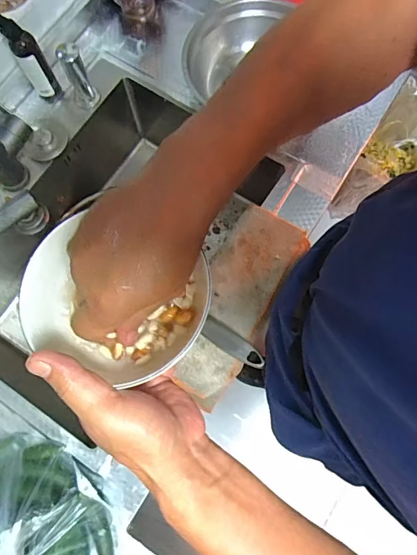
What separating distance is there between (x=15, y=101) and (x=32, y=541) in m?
0.684

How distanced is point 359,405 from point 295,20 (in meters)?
0.268

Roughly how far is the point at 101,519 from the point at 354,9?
62.7 centimetres

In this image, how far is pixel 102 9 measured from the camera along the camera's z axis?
0.766m

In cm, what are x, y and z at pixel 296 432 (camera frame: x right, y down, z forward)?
(10.3, 18.1, 47.1)

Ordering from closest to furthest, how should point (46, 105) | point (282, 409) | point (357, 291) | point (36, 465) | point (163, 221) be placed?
point (163, 221), point (357, 291), point (282, 409), point (36, 465), point (46, 105)

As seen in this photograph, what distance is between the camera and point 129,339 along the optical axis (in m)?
0.307

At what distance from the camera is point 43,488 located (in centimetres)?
54.9

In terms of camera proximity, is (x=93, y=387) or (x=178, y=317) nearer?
(x=93, y=387)

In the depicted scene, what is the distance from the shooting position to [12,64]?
2.258 ft

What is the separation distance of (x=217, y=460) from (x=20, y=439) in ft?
1.355

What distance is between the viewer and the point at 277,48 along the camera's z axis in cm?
26.5

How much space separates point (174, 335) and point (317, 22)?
9.68 inches

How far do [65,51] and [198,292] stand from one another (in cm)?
53.1

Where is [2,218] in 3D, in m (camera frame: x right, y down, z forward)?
(-0.253, -0.073, 0.494)

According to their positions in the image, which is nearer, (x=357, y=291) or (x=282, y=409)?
(x=357, y=291)

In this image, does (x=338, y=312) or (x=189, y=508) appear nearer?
(x=189, y=508)

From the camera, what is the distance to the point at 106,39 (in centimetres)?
75.9

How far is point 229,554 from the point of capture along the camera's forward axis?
27.1 centimetres

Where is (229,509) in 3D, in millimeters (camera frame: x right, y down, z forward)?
(14, 159, 278)

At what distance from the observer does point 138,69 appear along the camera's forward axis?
75.0 cm

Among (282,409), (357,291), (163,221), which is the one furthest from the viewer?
(282,409)

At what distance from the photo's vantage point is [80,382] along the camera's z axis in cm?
25.7
